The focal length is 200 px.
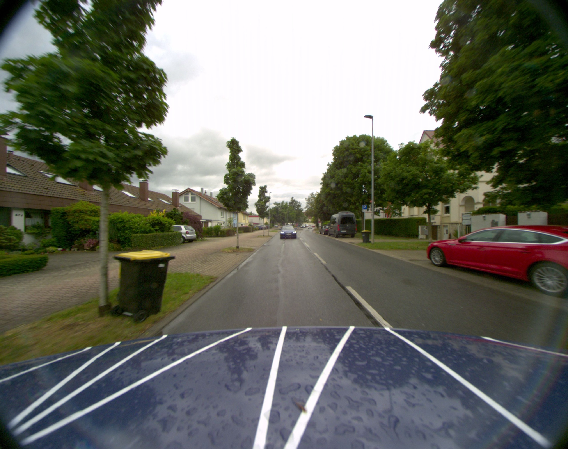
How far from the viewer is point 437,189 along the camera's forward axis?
36.4 feet

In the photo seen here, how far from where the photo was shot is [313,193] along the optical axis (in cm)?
6889

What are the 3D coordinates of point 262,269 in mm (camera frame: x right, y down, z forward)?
(-878, 1636, 7692)

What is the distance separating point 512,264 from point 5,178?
20.8m

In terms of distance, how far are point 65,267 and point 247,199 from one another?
7.95 metres

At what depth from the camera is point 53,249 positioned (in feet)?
34.8

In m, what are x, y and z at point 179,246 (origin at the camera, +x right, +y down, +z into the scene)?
(-7.34, 1.37, 13.84)

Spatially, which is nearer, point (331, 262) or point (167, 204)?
point (331, 262)

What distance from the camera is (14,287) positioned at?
16.4ft

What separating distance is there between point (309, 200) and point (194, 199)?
3755 centimetres

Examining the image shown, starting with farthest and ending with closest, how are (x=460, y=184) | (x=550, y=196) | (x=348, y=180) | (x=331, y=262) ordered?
(x=348, y=180)
(x=460, y=184)
(x=331, y=262)
(x=550, y=196)

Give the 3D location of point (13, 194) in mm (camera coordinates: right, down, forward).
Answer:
(-12992, -1554, 9532)

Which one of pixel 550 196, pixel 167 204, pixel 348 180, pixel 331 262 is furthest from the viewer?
pixel 167 204

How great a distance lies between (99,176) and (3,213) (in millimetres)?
12533

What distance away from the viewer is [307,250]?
1245 centimetres

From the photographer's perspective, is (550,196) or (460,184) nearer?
(550,196)

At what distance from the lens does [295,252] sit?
1175cm

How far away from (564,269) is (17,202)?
62.9 feet

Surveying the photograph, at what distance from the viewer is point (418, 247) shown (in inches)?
498

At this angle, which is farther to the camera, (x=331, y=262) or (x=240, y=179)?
(x=240, y=179)

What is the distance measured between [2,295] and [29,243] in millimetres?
9221

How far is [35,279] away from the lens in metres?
5.70

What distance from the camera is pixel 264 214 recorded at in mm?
25158
